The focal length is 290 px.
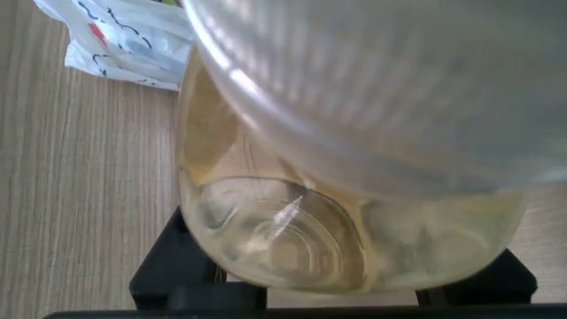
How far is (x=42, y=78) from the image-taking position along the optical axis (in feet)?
0.673

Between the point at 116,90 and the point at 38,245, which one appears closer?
the point at 38,245

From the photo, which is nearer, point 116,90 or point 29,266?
point 29,266

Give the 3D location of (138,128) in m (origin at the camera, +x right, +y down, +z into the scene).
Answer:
(-0.115, -0.024, 0.230)

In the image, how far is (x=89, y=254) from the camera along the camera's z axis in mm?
186

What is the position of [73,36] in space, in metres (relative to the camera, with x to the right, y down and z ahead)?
(-0.160, -0.094, 0.219)

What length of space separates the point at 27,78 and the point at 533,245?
439 millimetres

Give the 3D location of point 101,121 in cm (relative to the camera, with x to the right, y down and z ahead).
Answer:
(-13.7, -2.8, 21.6)

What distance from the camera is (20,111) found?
0.192 meters

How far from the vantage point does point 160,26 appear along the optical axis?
8.71 inches

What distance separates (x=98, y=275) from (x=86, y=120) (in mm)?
109

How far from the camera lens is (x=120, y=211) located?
0.203 metres

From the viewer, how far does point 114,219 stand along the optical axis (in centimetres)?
20.0

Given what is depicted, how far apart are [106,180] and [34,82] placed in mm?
85

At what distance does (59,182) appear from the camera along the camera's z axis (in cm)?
19.0

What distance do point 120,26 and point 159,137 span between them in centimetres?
8.8

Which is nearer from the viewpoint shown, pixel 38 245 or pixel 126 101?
pixel 38 245

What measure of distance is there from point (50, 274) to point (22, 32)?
17.3 centimetres

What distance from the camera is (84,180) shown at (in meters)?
0.198

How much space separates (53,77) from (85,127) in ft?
0.142

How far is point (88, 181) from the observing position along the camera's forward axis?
0.199m
